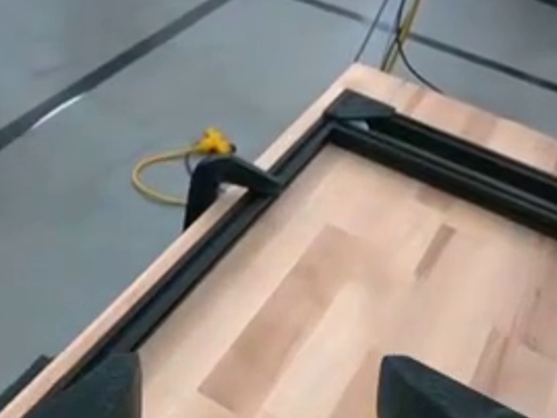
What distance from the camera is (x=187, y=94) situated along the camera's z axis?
2337mm

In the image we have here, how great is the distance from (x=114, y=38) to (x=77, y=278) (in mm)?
1254

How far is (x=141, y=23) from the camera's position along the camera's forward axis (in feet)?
8.788

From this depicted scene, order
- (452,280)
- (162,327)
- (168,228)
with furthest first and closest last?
(168,228)
(452,280)
(162,327)

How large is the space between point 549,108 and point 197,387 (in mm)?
2467

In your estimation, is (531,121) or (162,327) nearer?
(162,327)

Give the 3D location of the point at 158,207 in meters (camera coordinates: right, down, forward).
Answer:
(-0.341, -0.001, 1.869)

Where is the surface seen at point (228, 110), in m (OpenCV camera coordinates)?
(-0.176, -0.329, 2.307)

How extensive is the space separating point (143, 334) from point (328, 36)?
2.497 meters

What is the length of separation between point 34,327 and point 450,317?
1177 millimetres

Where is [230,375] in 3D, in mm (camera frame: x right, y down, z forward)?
(-35, 120, 472)

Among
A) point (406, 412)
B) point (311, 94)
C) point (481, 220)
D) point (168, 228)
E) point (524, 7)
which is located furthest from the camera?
point (524, 7)

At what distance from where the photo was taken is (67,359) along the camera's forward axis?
448 mm

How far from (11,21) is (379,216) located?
2322mm

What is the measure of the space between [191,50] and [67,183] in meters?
0.909

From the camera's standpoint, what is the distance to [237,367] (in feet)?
1.569

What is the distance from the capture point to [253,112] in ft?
7.611

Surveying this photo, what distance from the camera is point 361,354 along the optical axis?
1.668ft

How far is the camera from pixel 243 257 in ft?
1.860

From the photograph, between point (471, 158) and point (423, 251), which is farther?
point (471, 158)

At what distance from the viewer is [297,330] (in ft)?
1.690

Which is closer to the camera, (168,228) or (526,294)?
(526,294)

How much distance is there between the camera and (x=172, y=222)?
6.015 ft
